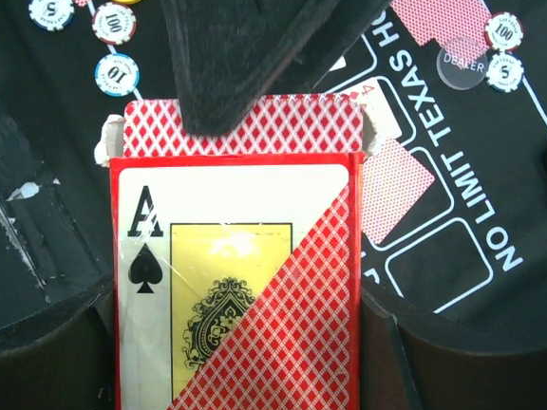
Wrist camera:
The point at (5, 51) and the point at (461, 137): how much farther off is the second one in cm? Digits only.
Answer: 6.0
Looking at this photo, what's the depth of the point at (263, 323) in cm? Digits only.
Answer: 10.2
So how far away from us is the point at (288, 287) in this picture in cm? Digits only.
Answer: 10.3
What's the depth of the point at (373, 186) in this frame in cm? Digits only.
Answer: 40.4
